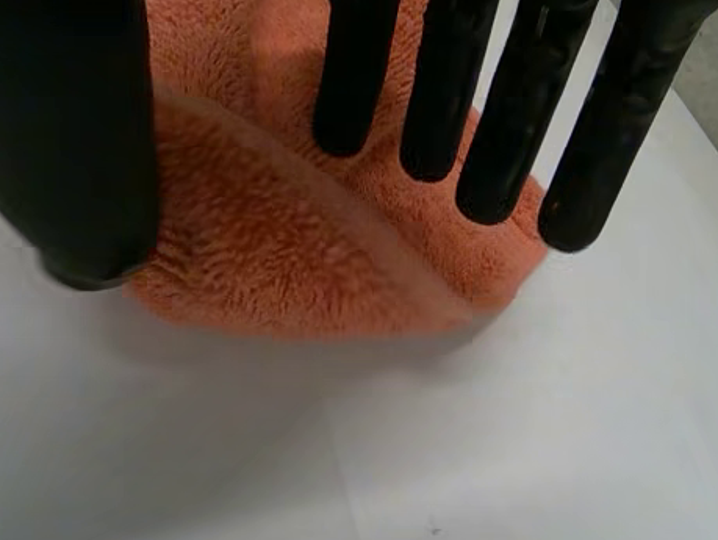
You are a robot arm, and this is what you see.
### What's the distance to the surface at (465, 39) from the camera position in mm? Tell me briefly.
141 mm.

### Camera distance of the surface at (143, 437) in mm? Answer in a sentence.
It's roughly 122 mm from the lens.

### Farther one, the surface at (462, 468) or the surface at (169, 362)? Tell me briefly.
The surface at (462, 468), I'd say.

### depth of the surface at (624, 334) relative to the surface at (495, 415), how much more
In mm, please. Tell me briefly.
Just about 75 mm.

